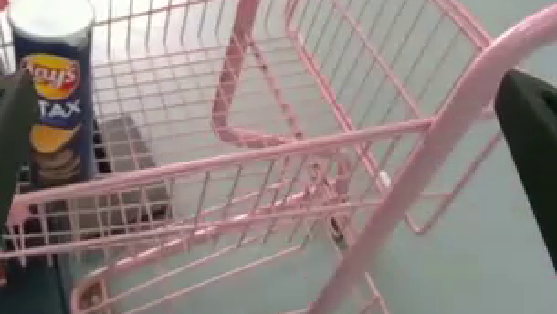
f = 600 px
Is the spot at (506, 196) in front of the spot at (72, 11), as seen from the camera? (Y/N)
N
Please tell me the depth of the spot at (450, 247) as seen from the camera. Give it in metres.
1.33m
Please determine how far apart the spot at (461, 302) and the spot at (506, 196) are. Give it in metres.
0.29m
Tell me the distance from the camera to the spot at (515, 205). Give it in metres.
1.40m
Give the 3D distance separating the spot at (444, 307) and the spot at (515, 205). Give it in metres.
0.31m
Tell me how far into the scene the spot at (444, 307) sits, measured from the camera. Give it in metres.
1.25m
